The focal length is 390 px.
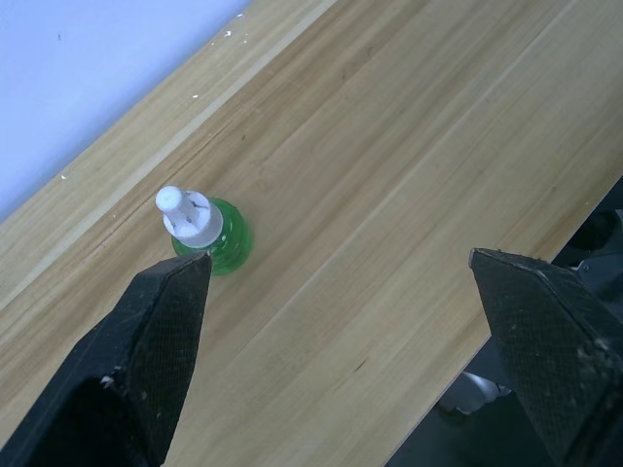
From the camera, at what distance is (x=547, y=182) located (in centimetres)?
25.9

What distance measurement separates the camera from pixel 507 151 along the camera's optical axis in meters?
0.27

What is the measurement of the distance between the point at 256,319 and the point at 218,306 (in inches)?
1.09

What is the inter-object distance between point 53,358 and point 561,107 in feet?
1.32

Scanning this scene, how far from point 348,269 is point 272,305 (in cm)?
5.7

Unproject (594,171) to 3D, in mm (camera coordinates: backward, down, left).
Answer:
(-257, -42, -197)

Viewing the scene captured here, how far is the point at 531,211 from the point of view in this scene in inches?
10.01

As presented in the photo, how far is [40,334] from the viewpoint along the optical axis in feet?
0.89

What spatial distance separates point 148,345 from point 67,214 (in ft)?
0.93

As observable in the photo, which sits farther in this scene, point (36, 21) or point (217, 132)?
point (217, 132)

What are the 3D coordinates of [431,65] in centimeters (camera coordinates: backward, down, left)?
(-29.9, -13.2, -9.8)

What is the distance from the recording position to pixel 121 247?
287 mm

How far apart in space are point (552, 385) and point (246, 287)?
0.697 ft

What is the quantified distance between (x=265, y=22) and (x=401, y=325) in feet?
0.89

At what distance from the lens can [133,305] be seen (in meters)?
0.07

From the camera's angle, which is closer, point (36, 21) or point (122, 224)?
point (36, 21)

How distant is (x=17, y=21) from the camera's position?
0.21 m

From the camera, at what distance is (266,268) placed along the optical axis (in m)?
0.27

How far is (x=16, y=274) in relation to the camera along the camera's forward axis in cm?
28.6

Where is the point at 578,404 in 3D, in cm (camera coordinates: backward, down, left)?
(-6.2, 2.9, -4.5)

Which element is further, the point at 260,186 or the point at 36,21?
the point at 260,186
